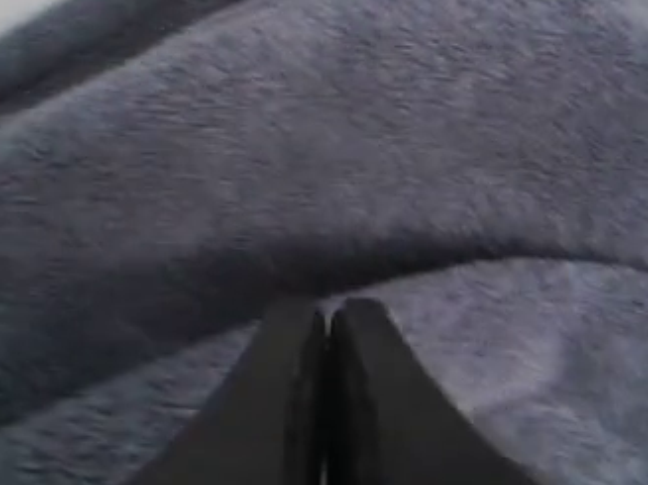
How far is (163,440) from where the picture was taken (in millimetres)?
173

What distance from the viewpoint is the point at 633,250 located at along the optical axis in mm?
231

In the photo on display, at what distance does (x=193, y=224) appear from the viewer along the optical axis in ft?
0.694

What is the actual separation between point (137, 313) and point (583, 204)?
103 mm

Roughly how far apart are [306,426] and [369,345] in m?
0.016

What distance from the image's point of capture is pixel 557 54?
212mm

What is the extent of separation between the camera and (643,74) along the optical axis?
21.4cm

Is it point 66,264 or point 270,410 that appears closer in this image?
point 270,410

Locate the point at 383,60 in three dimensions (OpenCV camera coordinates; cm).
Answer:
(1.3, -4.0, 21.1)

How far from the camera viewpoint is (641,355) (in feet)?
0.727

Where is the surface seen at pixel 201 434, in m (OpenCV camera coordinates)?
(-0.011, 0.016, 0.086)

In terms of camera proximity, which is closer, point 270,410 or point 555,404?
point 270,410

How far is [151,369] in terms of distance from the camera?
18.3 centimetres

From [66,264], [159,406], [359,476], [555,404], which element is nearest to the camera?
[359,476]

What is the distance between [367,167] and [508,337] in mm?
47

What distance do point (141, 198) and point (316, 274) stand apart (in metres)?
0.043

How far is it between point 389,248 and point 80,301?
69 millimetres

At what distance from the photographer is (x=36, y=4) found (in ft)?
0.906

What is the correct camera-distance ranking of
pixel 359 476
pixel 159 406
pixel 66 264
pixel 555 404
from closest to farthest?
pixel 359 476 < pixel 159 406 < pixel 66 264 < pixel 555 404

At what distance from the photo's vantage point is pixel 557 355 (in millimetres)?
217

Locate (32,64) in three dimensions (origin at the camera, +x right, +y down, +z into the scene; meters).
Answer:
(-0.083, -0.051, 0.273)

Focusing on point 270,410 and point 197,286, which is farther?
point 197,286

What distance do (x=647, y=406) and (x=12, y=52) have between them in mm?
191
